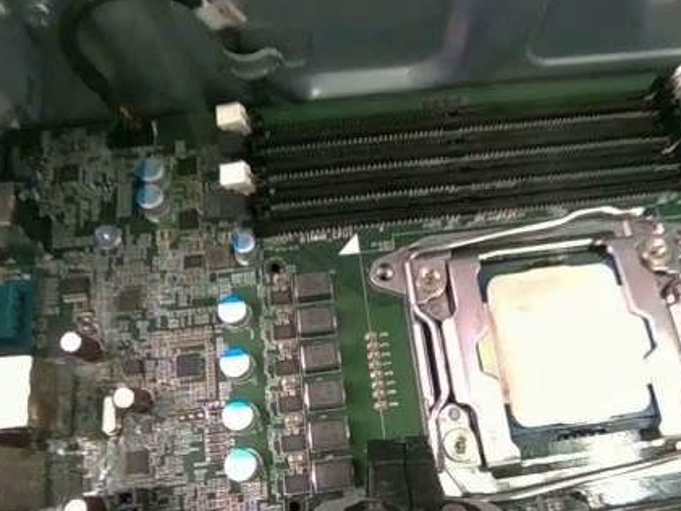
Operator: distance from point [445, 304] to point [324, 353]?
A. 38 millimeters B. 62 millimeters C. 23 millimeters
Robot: A
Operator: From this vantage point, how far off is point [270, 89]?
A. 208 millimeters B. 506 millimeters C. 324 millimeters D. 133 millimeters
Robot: A
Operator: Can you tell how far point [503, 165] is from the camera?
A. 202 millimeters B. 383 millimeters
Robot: A
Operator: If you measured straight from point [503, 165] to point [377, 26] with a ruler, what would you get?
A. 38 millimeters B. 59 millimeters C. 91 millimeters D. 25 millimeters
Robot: B
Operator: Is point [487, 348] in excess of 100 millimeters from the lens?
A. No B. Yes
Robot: B
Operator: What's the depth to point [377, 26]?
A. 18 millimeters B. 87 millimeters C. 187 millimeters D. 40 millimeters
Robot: C
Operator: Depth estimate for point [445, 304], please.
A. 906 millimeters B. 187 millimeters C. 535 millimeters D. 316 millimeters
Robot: B
